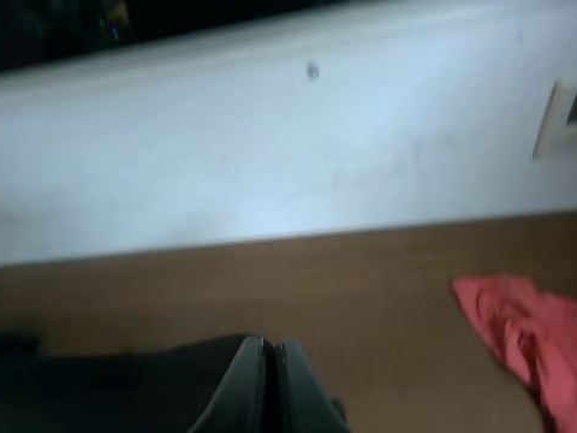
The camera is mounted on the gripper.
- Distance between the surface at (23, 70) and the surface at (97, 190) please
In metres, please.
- Approximately 0.232 m.
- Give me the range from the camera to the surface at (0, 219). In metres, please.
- Approximately 0.781 m.
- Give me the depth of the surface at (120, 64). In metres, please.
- Approximately 0.566 m.
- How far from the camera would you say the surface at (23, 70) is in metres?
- Approximately 0.601 m.
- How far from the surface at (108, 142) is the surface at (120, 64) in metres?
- Approximately 0.146 m.
